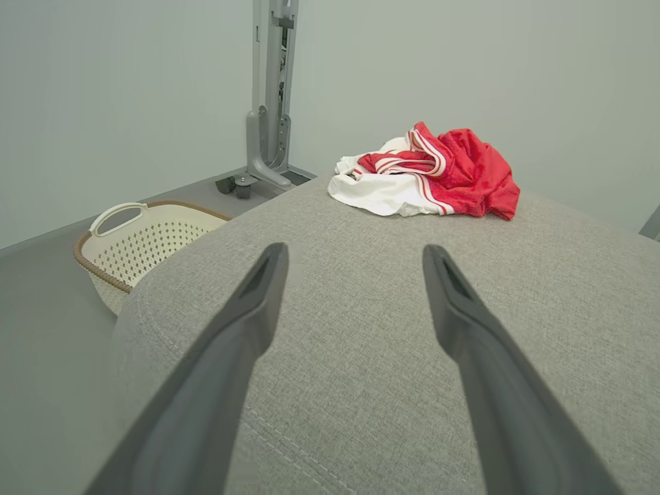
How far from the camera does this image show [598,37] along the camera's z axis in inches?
22.77

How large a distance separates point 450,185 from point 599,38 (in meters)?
0.517

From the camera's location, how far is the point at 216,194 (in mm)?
1030

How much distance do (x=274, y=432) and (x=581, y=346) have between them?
22.8 centimetres

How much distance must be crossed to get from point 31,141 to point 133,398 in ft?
1.928

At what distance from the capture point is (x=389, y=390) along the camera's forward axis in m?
0.216

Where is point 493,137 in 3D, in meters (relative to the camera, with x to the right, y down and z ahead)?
(0.387, -0.259, 0.756)

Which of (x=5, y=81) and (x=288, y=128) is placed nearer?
(x=5, y=81)

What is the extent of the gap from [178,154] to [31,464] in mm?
656

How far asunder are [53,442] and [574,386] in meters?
0.597

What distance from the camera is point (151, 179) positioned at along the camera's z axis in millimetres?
813

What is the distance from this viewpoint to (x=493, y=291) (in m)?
0.280

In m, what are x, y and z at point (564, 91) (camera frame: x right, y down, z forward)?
(0.485, -0.322, 0.645)

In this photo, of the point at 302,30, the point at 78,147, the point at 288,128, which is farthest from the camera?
the point at 288,128

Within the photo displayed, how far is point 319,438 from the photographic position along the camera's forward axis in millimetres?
202

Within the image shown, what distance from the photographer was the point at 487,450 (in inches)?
2.43

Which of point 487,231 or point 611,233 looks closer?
point 487,231

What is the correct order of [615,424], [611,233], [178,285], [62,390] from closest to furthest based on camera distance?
[615,424] < [178,285] < [611,233] < [62,390]

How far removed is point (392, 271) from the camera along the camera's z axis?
11.46 inches

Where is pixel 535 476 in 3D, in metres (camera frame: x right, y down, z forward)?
(0.031, 0.035, 0.050)

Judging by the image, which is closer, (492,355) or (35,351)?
(492,355)

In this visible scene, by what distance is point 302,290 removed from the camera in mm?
270

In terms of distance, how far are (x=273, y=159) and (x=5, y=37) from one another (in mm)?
682
